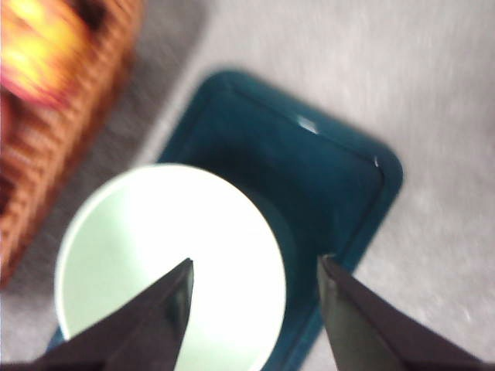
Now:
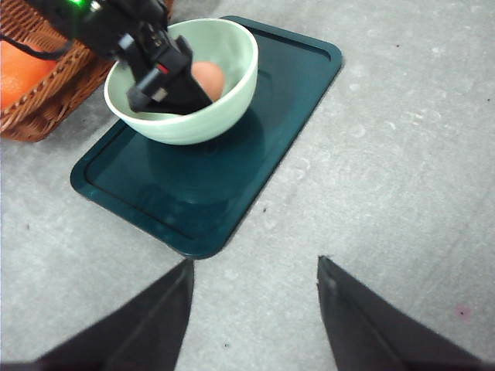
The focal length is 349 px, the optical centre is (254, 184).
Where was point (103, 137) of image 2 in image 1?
hidden
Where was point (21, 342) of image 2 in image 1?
out of view
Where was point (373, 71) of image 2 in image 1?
[450, 200]
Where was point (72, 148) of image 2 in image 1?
[41, 307]
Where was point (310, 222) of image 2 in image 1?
out of view
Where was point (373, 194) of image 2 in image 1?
out of view
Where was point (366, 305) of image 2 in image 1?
on the gripper
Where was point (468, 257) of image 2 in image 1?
out of view
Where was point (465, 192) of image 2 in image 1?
out of view
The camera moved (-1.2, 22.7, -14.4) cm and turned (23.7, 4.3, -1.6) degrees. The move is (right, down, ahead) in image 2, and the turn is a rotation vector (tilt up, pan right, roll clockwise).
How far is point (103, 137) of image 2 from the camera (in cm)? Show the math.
Same point in image 1: hidden, so can't triangulate
Depth by eye ≈ 34.0 cm
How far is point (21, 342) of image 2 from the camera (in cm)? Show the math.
Same point in image 1: out of view, so can't triangulate
Depth by eye ≈ 25.5 cm
